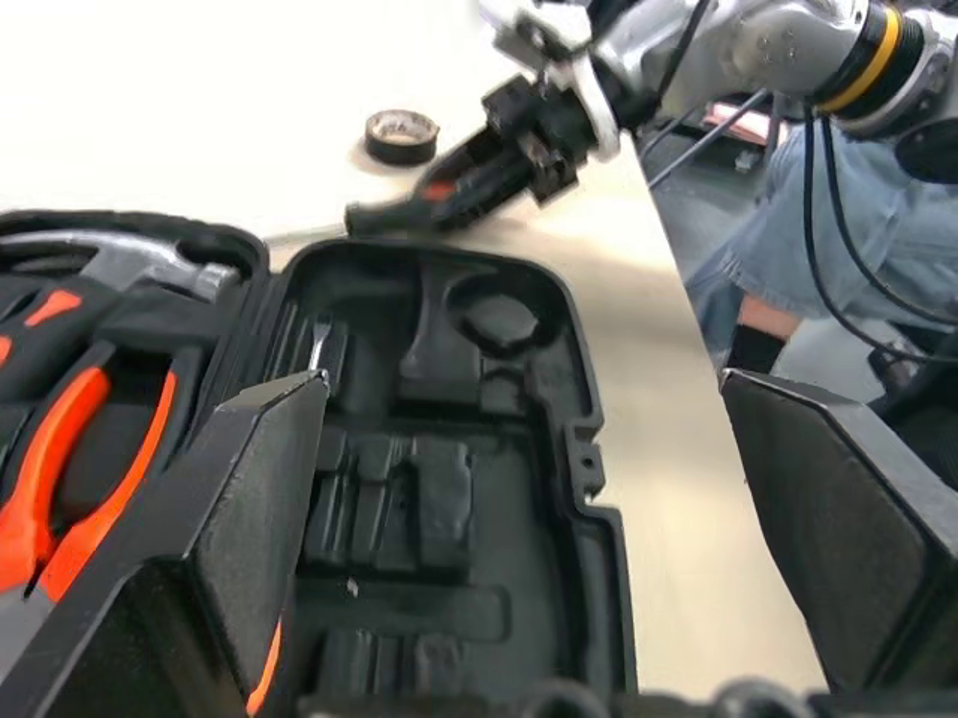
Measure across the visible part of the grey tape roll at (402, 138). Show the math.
Real size ≈ 4.4 cm
Edge pixels: (365, 131), (435, 144)
Size in the image = √((435 − 365)² + (144 − 131)²) = 71 px
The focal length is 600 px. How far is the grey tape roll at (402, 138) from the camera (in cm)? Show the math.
Distance = focal length × real size / size in the image = 600 × 4.4 / 71 = 37.2 cm
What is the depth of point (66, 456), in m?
0.203
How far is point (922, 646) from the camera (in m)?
0.062
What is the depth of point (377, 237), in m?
0.316
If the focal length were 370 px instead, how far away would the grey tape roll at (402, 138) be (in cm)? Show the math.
Distance = focal length × real size / size in the image = 370 × 4.4 / 71 = 22.9 cm
